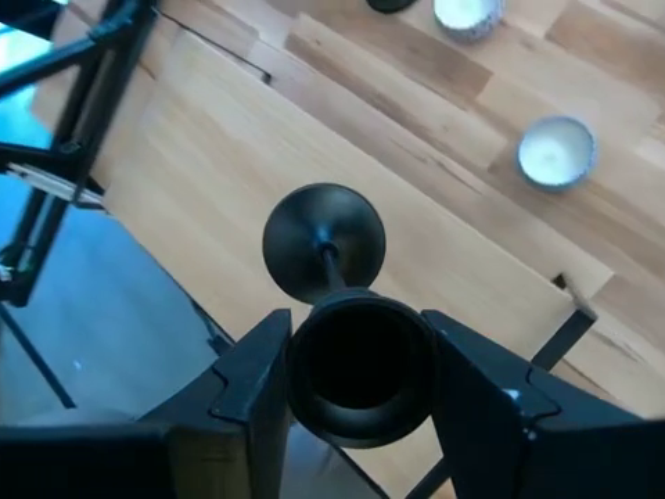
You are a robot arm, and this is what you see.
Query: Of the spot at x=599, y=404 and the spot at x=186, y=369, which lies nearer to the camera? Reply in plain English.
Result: Checking the spot at x=599, y=404 against the spot at x=186, y=369, the one with less depth is the spot at x=599, y=404.
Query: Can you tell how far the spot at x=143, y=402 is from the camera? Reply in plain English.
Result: From the look of it, the spot at x=143, y=402 is 175.3 cm from the camera.
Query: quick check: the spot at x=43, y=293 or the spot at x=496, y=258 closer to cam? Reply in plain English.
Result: From the camera's viewpoint, the closer of the spot at x=43, y=293 and the spot at x=496, y=258 is the spot at x=496, y=258.
